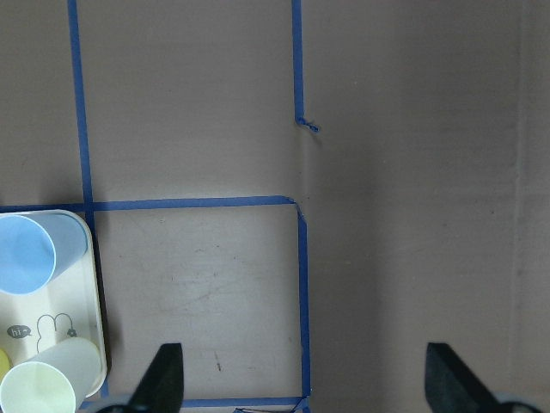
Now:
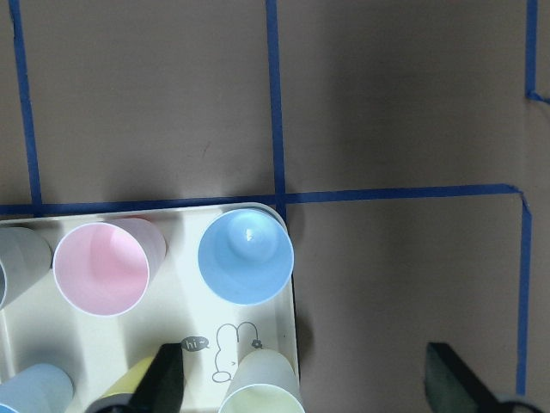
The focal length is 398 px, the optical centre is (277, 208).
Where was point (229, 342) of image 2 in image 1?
[48, 331]
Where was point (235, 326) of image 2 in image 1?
[53, 317]
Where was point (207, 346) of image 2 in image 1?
[29, 334]
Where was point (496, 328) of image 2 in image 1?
[281, 322]
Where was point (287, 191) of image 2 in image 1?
[94, 200]
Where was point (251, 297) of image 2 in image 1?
[32, 289]
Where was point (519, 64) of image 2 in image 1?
[288, 93]
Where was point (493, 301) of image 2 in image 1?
[278, 299]
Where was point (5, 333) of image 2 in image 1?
out of view
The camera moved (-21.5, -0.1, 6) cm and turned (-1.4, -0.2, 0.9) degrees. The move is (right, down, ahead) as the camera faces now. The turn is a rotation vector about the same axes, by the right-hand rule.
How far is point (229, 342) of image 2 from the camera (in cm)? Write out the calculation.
Same point in image 1: (48, 331)
Lens distortion: small
With the camera's turn undone = (48, 331) rotated by (1.4, 0.2, -0.9) degrees = (53, 324)
Shift in x = 53 - 229 = -176 px
Pixels from centre = 53 - 277 = -224 px
Depth = (focal length * move right - pixels from centre * move ahead) / shift = (398 * (-21.5) - (-224) * 6) / (-176) = (-8557 - (-1344)) / (-176) = -7213 / (-176) = 41.0 cm
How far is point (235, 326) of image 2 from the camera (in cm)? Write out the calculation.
Same point in image 1: (53, 317)
Lens distortion: small
With the camera's turn undone = (53, 317) rotated by (1.4, 0.2, -0.9) degrees = (58, 310)
Shift in x = 58 - 235 = -177 px
Pixels from centre = 58 - 277 = -219 px
Depth = (focal length * move right - pixels from centre * move ahead) / shift = (398 * (-21.5) - (-219) * 6) / (-177) = (-8557 - (-1314)) / (-177) = -7243 / (-177) = 40.9 cm
